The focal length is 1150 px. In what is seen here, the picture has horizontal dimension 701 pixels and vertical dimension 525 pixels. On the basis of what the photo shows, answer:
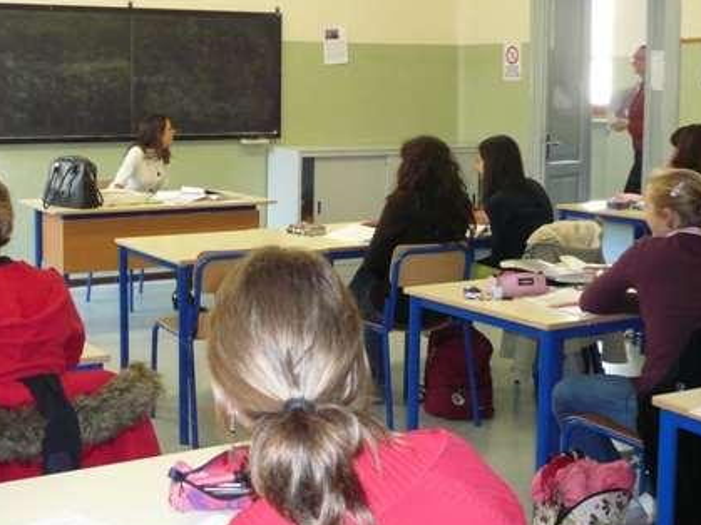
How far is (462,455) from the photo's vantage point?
1.40 meters

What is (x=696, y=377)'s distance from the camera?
3.05 meters

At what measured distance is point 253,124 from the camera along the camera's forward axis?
8537 mm

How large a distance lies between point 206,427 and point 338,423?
12.0 feet

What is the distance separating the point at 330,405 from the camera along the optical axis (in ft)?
4.47

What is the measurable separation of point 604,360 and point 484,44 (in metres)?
4.07

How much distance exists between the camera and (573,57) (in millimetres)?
8851

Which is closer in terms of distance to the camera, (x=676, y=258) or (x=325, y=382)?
(x=325, y=382)

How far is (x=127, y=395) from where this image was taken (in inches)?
98.7

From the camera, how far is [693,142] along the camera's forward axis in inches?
237

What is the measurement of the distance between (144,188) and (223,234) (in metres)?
1.80

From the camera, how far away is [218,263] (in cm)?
474

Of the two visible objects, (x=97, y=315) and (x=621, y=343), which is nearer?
(x=621, y=343)

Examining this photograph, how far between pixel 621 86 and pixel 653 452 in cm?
724

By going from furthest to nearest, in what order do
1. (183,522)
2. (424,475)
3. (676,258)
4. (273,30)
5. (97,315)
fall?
1. (273,30)
2. (97,315)
3. (676,258)
4. (183,522)
5. (424,475)

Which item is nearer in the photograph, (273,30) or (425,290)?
(425,290)

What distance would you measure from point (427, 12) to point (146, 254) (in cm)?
498

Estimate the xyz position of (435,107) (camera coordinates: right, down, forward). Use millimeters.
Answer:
(692, -1267, 9475)

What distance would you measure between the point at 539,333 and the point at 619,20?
6843mm

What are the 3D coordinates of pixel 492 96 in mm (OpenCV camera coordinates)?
(1123, -1325, 9243)

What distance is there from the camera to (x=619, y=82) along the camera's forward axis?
9.96 meters

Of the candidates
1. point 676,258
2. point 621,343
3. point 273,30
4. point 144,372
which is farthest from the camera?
point 273,30

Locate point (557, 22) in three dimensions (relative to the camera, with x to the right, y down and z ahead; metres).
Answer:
(1.54, -1.79, 8.67)
